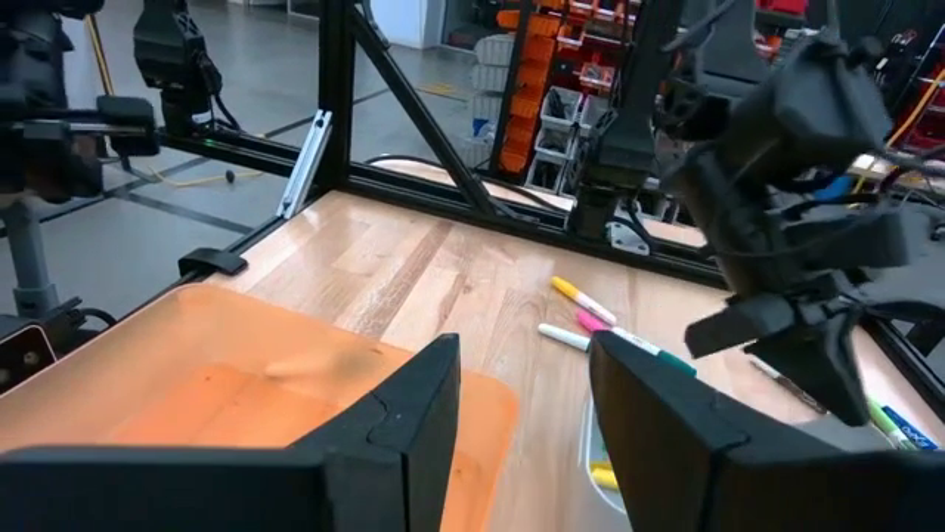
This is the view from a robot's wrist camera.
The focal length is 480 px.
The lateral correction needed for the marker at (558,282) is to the right.
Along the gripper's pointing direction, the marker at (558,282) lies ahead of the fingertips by 407 millimeters.
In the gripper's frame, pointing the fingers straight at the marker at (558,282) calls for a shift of 84 millimeters to the right and 151 millimeters down.
